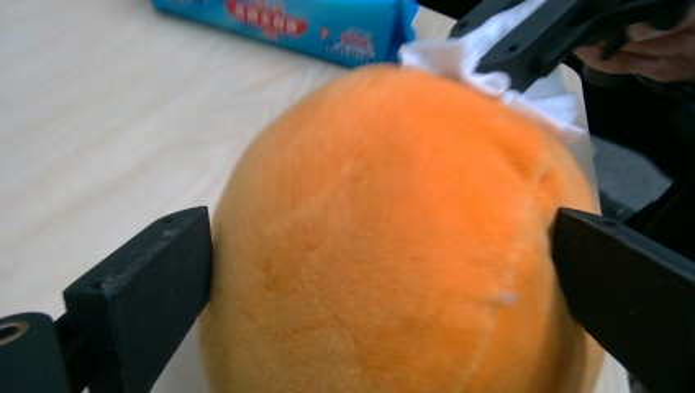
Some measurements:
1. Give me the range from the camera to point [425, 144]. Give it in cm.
9.6 centimetres
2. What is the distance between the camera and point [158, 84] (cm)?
22.4 centimetres
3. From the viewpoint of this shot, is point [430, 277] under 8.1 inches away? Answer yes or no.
Yes
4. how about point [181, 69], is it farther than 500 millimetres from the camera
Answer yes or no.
No
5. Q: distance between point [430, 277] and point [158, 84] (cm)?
21.7 centimetres
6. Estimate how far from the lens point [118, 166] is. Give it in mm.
178 millimetres
